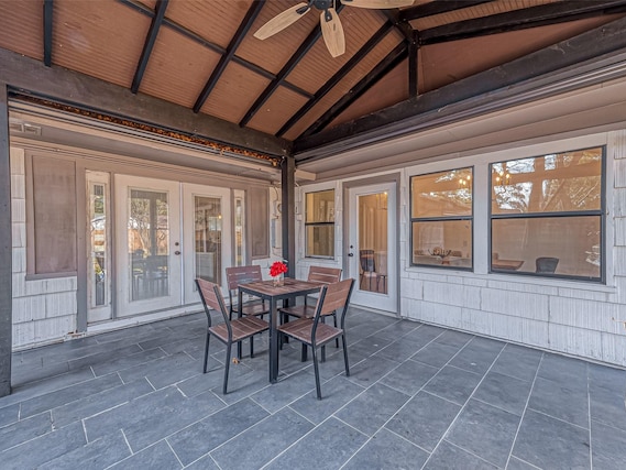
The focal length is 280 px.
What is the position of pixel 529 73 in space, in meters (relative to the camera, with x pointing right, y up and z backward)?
(1.81, 1.36, -2.47)

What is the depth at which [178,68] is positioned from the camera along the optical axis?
2.58 m

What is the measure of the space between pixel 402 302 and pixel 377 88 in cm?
299

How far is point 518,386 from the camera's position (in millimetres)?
2485

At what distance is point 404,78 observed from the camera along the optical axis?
340 cm

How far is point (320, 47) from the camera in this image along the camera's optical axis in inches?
112

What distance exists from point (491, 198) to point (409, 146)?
1217 millimetres

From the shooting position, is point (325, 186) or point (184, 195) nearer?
point (184, 195)

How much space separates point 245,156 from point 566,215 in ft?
12.8

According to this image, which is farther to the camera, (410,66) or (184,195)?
(184,195)

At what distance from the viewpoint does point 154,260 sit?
13.6 feet

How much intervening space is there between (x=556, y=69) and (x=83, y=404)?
4.55 m

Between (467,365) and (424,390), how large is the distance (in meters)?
0.74

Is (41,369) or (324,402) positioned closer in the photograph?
(324,402)

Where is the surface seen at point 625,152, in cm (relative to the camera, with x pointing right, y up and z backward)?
(295, 78, -284)

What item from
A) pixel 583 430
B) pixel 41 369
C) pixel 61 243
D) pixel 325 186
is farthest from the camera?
pixel 325 186

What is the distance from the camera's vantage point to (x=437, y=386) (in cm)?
245

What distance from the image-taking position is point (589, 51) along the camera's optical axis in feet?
7.37

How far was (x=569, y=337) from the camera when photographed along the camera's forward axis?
311cm

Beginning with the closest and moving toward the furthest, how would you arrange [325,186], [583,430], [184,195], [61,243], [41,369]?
[583,430] → [41,369] → [61,243] → [184,195] → [325,186]

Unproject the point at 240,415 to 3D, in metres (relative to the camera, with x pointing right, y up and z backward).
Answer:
(-0.53, -1.30, -1.99)

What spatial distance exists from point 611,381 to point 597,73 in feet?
8.40

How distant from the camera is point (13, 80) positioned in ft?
6.78
